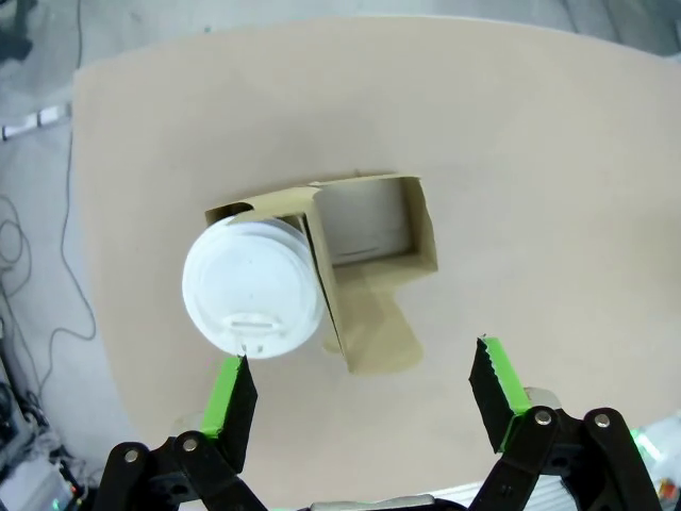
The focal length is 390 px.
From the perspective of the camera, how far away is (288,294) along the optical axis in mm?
223

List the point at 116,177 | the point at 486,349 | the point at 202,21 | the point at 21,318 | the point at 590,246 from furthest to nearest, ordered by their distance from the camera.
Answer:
the point at 21,318 > the point at 202,21 > the point at 590,246 > the point at 116,177 > the point at 486,349

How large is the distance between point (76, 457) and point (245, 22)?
207.8 cm

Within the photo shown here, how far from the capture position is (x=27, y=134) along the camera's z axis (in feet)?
3.83

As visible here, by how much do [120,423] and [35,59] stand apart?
1.65 meters

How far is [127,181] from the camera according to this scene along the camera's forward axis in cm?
37.9

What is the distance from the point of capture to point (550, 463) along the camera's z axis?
0.09 m

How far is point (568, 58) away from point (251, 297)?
1.496ft

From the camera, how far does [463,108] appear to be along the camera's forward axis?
381mm

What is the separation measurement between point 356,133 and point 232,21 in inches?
45.77

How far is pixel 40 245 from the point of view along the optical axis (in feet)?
4.09

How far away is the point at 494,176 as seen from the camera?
0.39 metres

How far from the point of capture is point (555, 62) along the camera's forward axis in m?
0.37

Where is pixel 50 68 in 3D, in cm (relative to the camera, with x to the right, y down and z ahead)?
(-122.6, -81.4, 115.3)

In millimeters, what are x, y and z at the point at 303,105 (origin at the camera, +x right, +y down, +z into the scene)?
(-37, -160, 375)

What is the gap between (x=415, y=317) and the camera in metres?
0.42

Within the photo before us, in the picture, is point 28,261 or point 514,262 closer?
point 514,262

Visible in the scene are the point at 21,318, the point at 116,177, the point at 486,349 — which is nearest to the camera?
the point at 486,349

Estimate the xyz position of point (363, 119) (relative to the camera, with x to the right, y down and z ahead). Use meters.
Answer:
(0.024, -0.146, 0.380)

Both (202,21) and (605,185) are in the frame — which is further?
(202,21)

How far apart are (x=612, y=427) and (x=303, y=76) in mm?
391

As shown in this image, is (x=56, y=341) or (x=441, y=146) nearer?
(x=441, y=146)

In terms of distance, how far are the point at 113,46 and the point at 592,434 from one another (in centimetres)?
169.7
